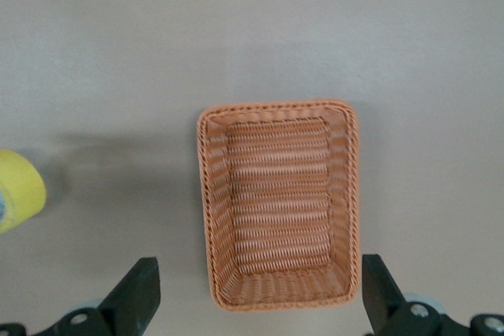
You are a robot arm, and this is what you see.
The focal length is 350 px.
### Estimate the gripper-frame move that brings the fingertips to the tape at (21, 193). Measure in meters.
Left: 0.338 meters, down: 0.050 meters and forward: 0.292 meters

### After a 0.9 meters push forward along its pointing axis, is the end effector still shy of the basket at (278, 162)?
No

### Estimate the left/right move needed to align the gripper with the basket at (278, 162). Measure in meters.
Right: 0.006 meters

